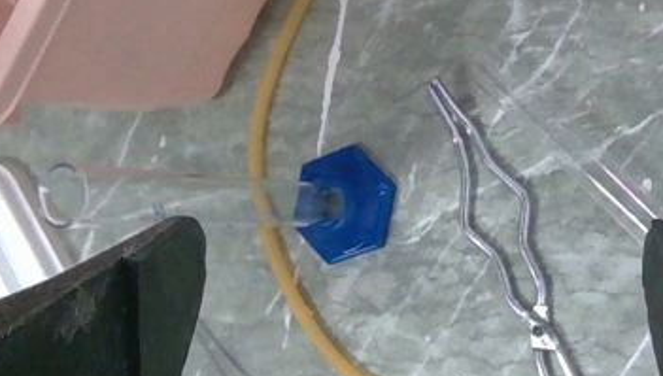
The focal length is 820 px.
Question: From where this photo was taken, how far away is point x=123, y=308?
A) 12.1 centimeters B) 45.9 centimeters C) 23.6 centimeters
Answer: A

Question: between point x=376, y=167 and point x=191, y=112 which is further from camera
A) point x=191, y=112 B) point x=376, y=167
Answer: A

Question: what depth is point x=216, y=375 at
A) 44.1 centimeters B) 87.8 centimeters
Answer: A

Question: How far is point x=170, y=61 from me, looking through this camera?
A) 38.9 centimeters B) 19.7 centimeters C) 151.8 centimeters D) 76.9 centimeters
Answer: A

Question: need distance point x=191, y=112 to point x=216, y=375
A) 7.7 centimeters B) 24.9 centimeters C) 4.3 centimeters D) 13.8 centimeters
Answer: D

